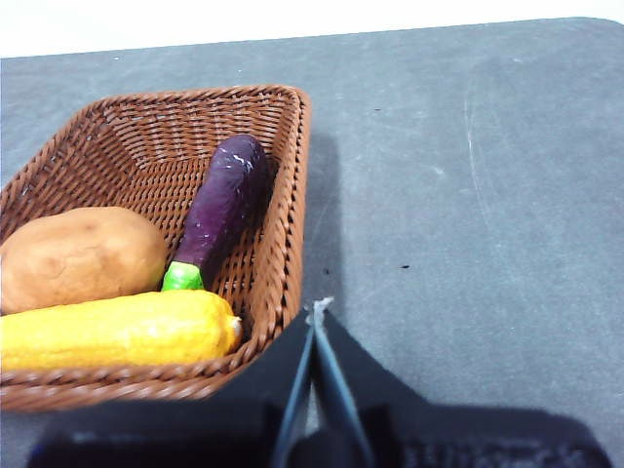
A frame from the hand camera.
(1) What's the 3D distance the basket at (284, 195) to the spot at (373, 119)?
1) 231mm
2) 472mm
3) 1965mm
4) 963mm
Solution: 1
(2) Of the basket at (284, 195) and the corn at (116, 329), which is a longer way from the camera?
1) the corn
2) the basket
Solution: 2
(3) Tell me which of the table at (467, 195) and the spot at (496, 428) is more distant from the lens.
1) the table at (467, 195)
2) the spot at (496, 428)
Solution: 1
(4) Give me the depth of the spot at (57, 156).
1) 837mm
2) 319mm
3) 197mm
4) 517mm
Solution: 2
